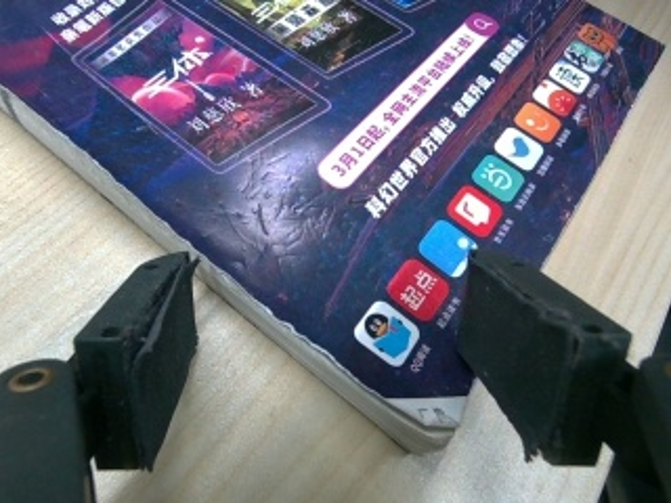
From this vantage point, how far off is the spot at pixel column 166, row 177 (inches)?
4.3

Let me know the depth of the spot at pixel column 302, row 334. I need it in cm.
10.0

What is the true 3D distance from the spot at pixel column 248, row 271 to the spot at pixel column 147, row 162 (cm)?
3.9

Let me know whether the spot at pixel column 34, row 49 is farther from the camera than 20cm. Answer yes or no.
No.

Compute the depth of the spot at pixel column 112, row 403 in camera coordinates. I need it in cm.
6.0

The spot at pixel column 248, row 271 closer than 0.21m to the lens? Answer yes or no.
Yes.

